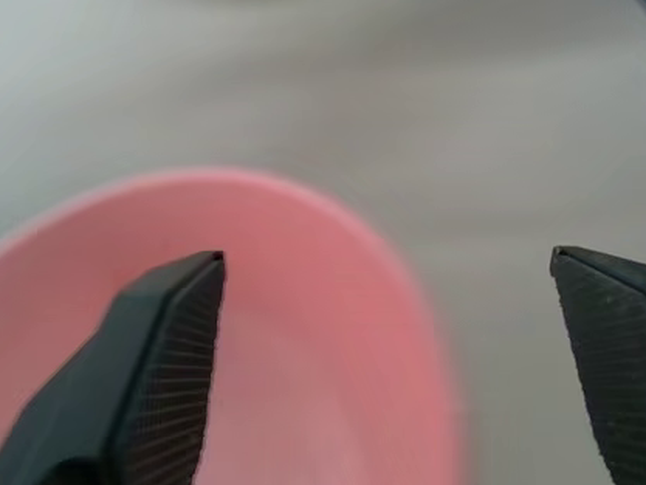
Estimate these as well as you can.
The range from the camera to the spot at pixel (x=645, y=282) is 7.8 centimeters.
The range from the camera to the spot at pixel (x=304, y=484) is 16.2 centimeters.
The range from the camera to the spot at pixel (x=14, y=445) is 6.2 centimeters.
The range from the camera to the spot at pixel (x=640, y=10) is 26.3 centimeters.
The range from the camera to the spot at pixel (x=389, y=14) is 28.9 centimeters.
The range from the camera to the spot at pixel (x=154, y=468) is 6.8 centimeters.
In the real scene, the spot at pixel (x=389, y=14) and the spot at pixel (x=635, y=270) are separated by 23.5 centimeters, point to point.
